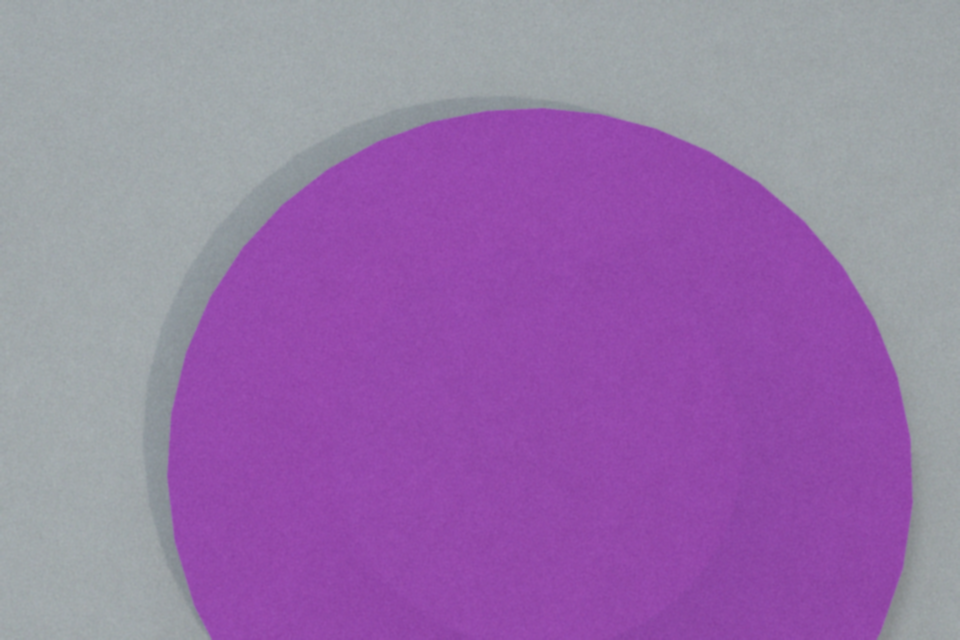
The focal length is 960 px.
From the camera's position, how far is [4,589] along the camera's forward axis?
271mm

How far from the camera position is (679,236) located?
0.297 m

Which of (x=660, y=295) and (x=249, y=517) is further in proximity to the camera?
(x=660, y=295)

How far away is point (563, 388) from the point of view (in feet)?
0.939

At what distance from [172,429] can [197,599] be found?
1.89 inches

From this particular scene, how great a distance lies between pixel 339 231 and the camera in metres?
0.296

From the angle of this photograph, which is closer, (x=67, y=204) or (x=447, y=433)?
(x=447, y=433)

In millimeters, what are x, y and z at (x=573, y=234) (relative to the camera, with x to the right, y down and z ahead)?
(29, -27, 302)

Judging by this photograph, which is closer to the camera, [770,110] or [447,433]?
[447,433]

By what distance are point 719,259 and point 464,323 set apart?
8.0cm

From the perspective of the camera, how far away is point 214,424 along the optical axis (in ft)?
0.899

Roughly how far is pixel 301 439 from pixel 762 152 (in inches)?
6.93

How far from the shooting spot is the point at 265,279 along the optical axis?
0.289 m

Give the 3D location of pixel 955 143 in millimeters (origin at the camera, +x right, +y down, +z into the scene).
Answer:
(158, -59, 319)

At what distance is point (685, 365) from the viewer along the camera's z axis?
0.947 feet

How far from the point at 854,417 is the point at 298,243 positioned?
172mm

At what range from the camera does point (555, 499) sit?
10.82 inches
